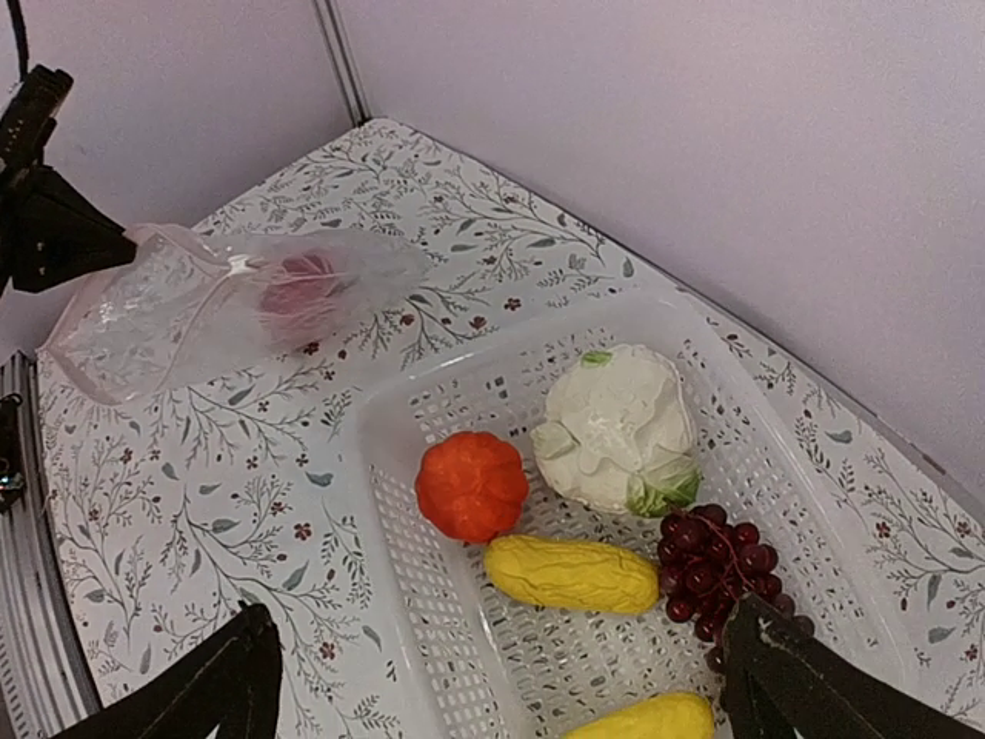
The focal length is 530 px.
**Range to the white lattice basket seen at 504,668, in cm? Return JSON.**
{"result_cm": 32.7}

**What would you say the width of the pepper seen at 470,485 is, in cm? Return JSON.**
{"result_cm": 7.4}

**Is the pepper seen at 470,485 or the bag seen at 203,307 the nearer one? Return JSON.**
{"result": "bag"}

